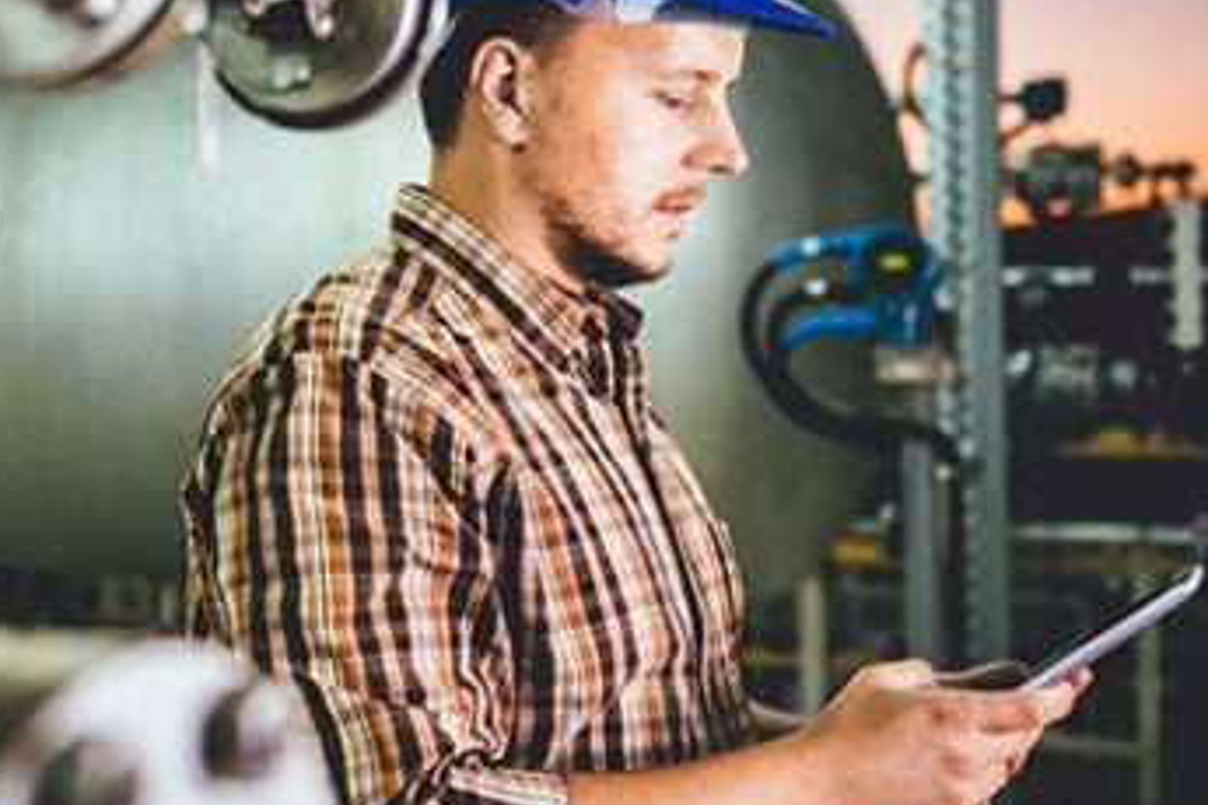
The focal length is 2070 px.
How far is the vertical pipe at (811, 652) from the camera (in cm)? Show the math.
Endpoints: (811, 572), (813, 712)
Actual size ≈ 30.0 cm
Size in the image = √((813 - 811)² + (712 - 572)²) = 140 px
Distance = focal length × actual size / size in the image = 2070 × 30.0 / 140 = 443.6 cm
